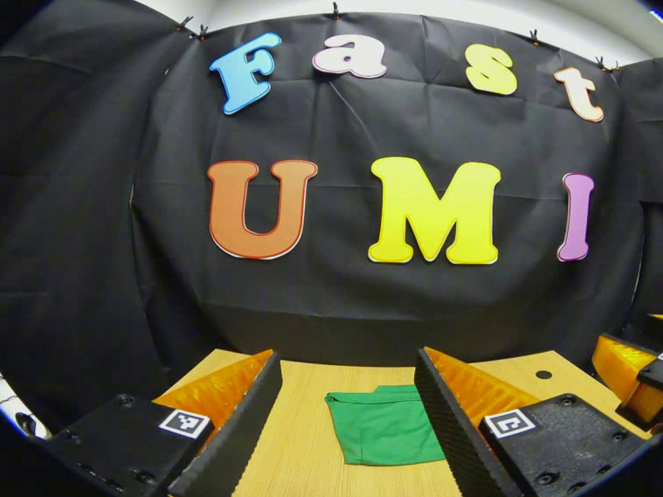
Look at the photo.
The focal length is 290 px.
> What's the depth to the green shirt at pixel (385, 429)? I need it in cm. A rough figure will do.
Around 43 cm
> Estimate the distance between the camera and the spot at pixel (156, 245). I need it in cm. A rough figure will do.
Around 61 cm
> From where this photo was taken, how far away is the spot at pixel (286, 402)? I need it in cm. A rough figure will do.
Around 54 cm
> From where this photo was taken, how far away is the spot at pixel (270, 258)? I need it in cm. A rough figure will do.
Around 64 cm
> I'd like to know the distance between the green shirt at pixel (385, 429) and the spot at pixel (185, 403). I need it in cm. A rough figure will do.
Around 52 cm
